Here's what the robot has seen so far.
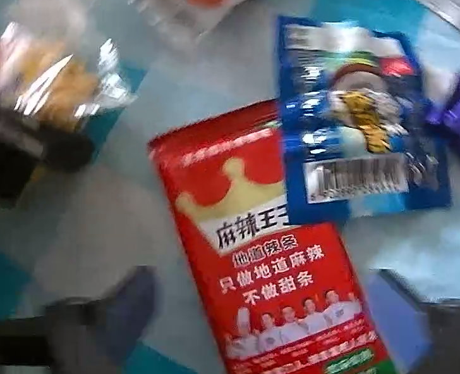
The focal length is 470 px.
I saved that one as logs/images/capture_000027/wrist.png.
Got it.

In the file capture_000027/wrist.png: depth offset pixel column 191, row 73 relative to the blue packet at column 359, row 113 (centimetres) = 3.8
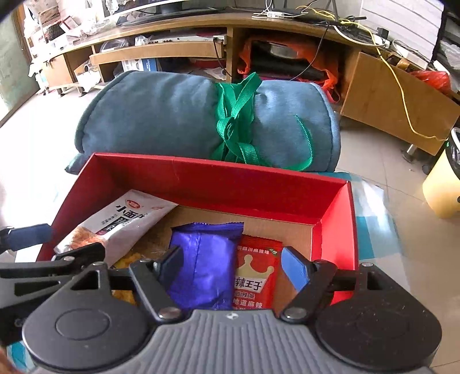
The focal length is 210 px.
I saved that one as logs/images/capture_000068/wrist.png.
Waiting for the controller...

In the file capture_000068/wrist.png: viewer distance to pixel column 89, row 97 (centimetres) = 101.0
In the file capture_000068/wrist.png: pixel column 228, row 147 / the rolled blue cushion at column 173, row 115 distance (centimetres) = 7.9
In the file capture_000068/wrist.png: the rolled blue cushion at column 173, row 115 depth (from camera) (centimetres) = 23.8
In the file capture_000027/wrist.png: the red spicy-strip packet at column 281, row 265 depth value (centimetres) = 17.6
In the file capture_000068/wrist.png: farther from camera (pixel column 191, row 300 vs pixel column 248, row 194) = pixel column 248, row 194
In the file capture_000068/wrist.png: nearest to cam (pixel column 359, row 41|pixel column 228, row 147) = pixel column 228, row 147
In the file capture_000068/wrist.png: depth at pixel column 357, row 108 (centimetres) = 55.3
